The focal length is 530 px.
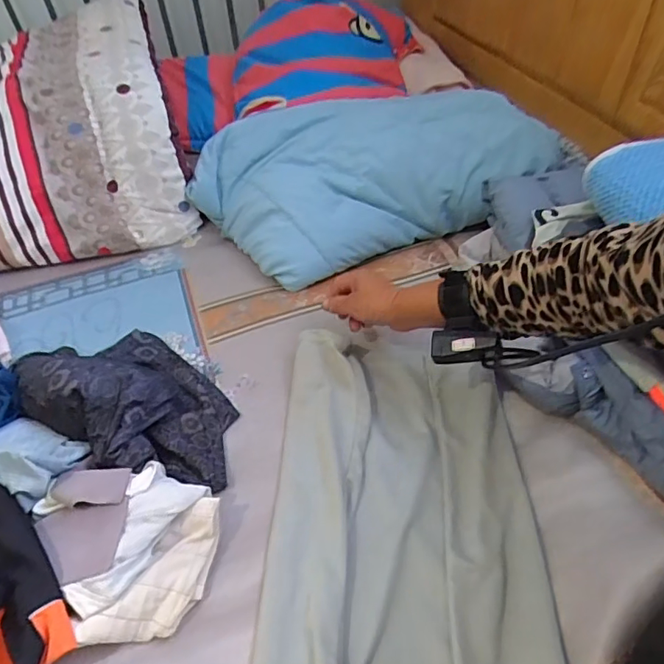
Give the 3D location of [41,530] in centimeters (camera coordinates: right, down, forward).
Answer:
(-28.0, 19.2, 51.1)

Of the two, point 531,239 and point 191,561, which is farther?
point 531,239

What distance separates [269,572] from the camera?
1.713ft

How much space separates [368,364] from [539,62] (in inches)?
27.49

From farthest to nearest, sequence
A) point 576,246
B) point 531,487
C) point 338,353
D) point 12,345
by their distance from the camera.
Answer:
1. point 12,345
2. point 338,353
3. point 531,487
4. point 576,246

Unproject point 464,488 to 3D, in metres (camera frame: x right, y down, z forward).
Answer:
(0.144, 0.170, 0.574)

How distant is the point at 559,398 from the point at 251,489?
0.358 meters

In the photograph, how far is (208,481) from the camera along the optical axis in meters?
0.581

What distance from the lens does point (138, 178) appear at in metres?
0.835

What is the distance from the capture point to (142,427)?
1.965 feet

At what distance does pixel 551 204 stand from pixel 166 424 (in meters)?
0.569

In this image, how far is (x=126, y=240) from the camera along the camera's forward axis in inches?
33.72

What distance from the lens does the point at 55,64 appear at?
901 mm

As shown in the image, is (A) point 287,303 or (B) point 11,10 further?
(B) point 11,10

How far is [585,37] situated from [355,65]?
1.345ft

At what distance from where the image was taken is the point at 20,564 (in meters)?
0.480

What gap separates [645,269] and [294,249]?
488 mm

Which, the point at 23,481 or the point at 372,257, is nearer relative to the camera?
the point at 23,481

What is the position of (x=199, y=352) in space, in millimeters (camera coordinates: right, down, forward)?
(-180, 28, 719)

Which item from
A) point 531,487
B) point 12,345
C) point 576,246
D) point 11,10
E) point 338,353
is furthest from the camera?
point 11,10

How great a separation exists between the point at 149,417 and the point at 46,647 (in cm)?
23.4

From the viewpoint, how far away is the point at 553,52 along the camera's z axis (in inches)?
36.22

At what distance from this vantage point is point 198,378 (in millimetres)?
680
